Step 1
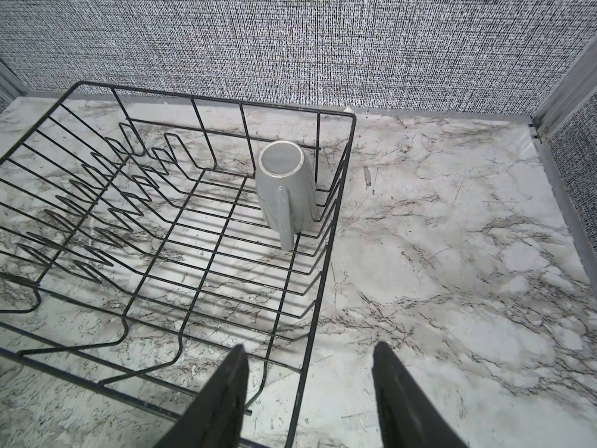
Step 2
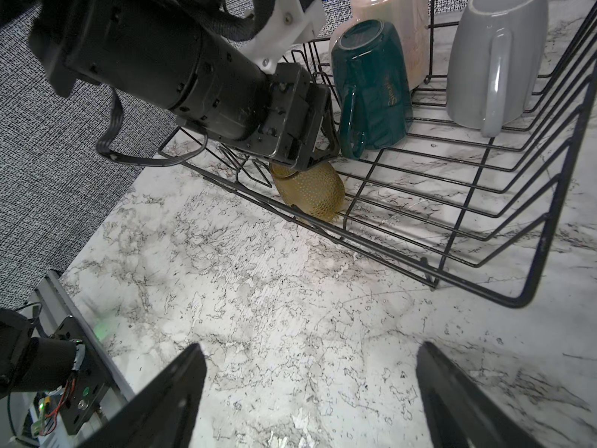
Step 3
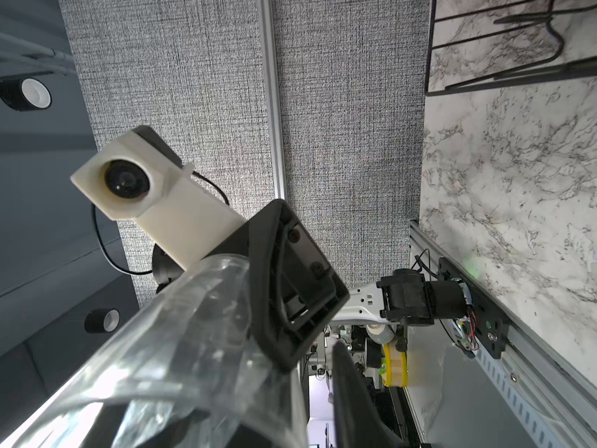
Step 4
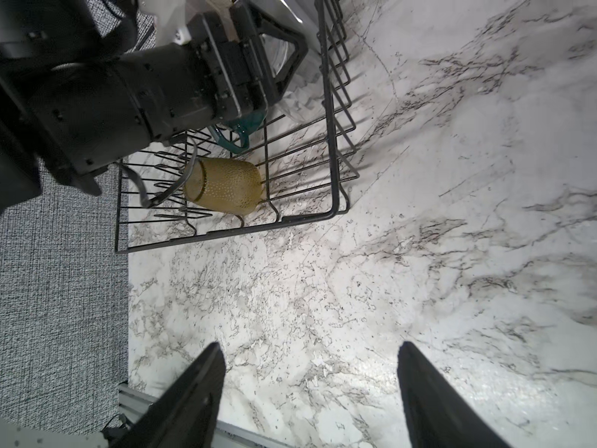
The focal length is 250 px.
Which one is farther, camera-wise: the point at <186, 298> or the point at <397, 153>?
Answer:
the point at <186, 298>
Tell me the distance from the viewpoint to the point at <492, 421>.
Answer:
about 19.5 centimetres
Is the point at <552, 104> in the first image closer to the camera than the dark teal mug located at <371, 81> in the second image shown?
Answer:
no
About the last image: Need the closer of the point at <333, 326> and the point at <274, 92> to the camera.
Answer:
the point at <274, 92>
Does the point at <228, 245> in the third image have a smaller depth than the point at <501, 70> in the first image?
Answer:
yes
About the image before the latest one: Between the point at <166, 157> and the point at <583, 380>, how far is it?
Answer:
about 41.3 centimetres
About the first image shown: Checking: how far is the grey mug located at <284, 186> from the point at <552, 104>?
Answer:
about 52.9 centimetres
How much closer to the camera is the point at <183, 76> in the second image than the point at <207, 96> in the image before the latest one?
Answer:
55.9 centimetres
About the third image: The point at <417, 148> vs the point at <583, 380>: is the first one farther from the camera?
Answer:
yes
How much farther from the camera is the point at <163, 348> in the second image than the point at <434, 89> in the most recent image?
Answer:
12.2 centimetres
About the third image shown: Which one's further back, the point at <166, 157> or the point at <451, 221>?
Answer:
the point at <451, 221>
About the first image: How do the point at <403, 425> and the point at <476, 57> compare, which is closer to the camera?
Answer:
the point at <403, 425>
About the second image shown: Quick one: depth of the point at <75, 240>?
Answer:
about 64.0 centimetres
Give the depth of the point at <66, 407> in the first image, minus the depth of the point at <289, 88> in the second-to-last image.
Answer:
-36.7 centimetres
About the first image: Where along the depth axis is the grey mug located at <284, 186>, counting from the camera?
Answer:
about 27.8 centimetres
